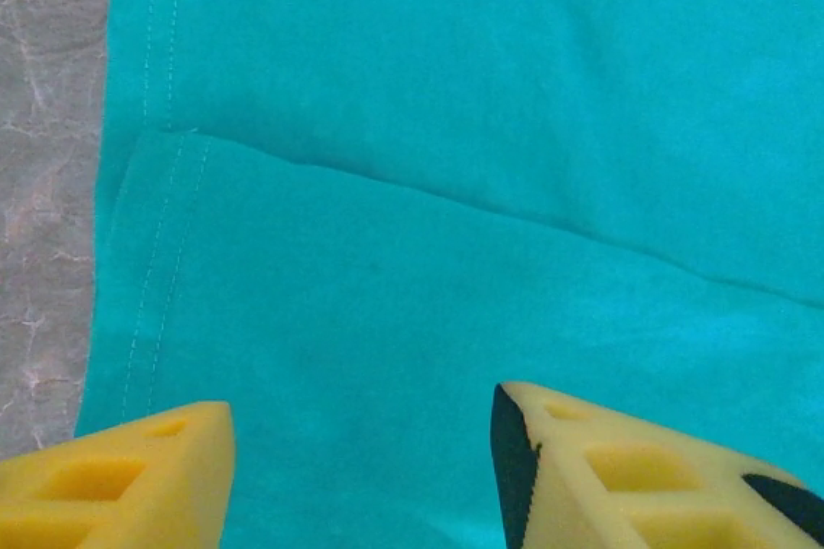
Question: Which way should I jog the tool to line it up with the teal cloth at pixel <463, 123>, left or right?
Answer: Right.

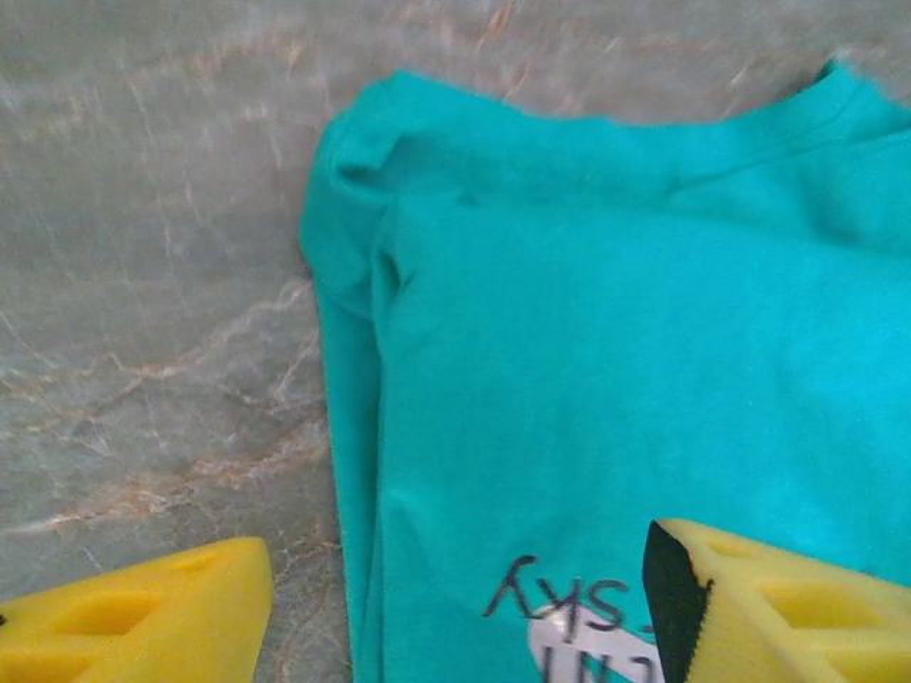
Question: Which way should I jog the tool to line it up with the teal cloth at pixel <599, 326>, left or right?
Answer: Right.

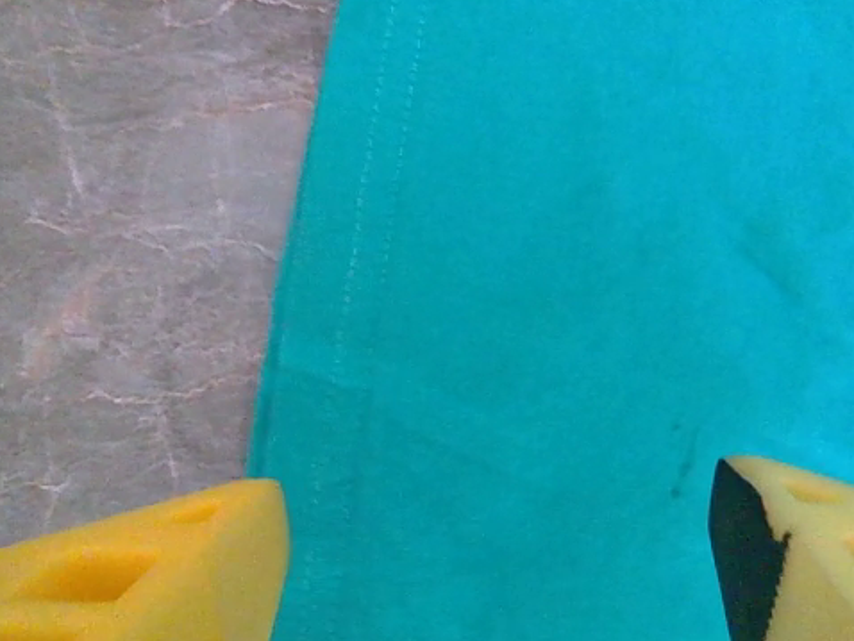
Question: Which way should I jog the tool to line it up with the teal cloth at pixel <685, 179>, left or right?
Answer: Right.

